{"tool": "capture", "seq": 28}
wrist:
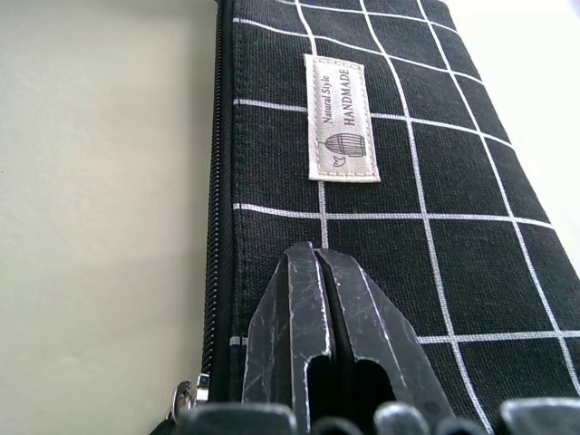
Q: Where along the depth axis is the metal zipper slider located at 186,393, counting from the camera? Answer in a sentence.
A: Its depth is about 8.3 centimeters.
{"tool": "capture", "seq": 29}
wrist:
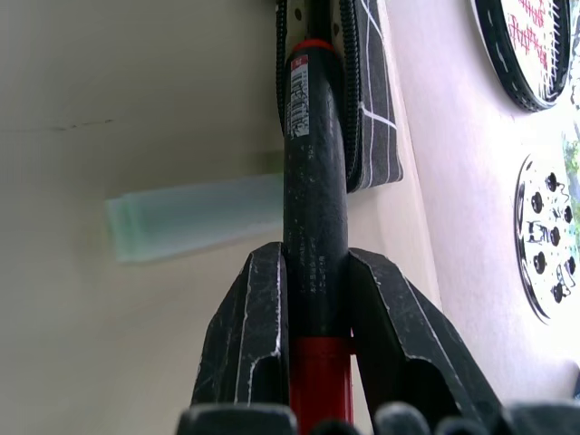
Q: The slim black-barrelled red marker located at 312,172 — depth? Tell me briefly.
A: About 9.5 centimeters.
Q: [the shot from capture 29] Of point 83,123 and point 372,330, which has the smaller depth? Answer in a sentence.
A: I'd say point 372,330.
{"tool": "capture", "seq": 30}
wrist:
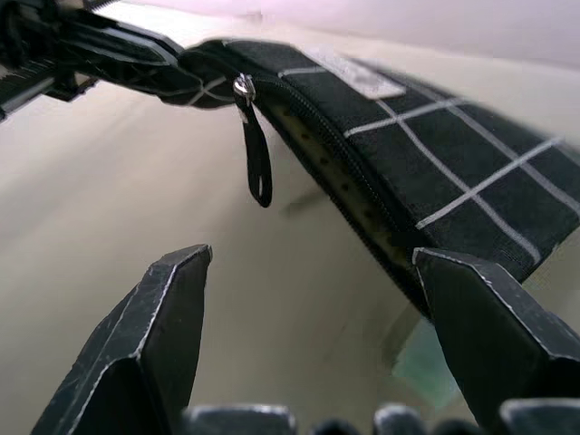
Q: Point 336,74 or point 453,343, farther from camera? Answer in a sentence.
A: Point 336,74 is more distant.
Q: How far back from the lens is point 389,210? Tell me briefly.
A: Estimated at 13.6 centimeters.
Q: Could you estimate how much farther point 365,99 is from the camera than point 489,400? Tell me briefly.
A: 10.1 centimeters, approximately.
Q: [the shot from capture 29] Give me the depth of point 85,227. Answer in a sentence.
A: That's 11.1 centimeters.
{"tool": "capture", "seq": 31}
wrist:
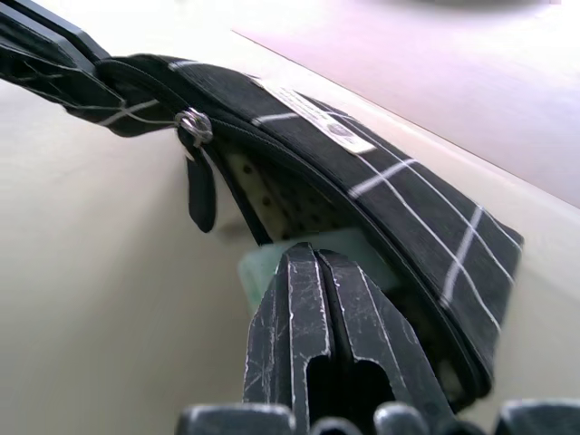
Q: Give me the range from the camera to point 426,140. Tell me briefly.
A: Roughly 24.2 centimeters from the viewpoint.
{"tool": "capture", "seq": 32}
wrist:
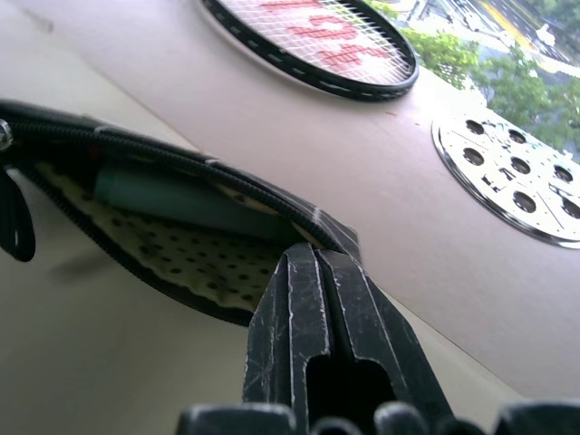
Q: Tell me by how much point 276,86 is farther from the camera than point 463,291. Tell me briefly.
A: by 7.8 centimeters
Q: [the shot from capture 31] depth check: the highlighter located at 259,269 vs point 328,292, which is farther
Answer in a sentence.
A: It's the highlighter located at 259,269.
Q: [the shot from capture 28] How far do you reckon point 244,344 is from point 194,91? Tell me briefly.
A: About 7.9 centimeters apart.
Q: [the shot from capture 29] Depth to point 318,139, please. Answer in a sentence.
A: Point 318,139 sits about 9.9 centimeters away.
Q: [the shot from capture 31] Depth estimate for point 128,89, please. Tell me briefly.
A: Around 14.3 centimeters.
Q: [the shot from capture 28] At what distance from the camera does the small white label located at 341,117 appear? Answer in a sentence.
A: The small white label located at 341,117 sits about 12.3 centimeters away.
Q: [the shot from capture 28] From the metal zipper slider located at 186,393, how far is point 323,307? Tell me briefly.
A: Looks like 4.4 centimeters.
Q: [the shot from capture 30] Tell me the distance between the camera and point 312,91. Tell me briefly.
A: Roughly 15.9 centimeters from the viewpoint.
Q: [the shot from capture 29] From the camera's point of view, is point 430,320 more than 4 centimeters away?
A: Yes
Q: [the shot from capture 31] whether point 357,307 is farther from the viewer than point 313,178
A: No
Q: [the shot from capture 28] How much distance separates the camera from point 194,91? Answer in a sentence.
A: Point 194,91 sits about 11.4 centimeters away.
